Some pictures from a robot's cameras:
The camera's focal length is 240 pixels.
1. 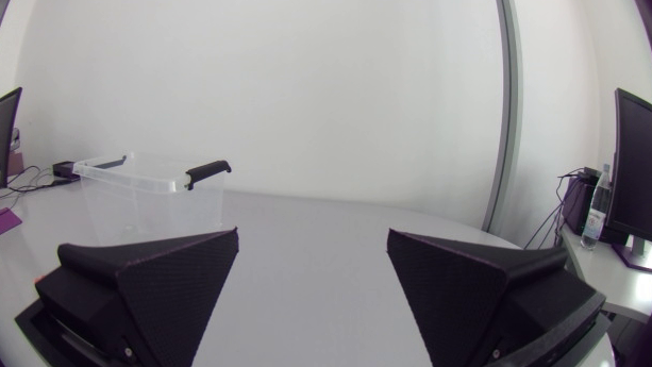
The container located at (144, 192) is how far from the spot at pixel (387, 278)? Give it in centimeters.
39.8
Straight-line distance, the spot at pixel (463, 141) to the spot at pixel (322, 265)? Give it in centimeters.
69.3
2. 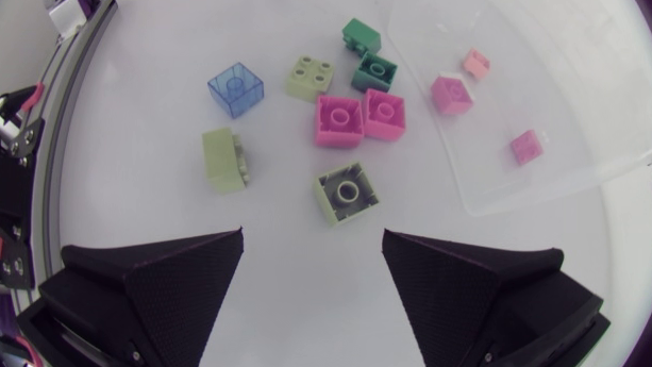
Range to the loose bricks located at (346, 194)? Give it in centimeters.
15.4
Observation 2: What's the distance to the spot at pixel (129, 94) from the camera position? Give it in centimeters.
16.4
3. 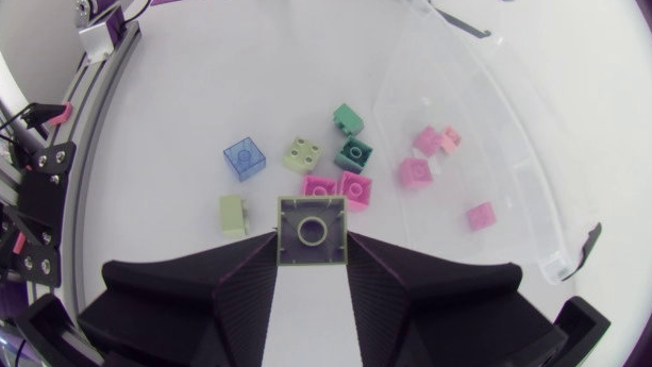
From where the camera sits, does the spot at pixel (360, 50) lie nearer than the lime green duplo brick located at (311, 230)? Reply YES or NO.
NO
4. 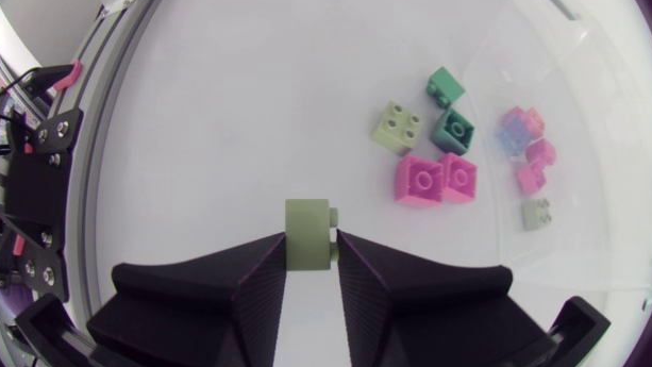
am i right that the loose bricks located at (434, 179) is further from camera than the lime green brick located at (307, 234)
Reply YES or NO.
YES
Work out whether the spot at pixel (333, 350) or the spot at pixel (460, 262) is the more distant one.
spot at pixel (460, 262)
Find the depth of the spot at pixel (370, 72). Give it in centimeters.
21.1
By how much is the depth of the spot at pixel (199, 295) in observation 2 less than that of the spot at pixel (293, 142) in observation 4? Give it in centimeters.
11.4
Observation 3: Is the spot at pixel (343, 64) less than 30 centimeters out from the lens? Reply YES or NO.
NO
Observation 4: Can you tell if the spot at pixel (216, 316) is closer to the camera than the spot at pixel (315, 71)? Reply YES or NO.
YES
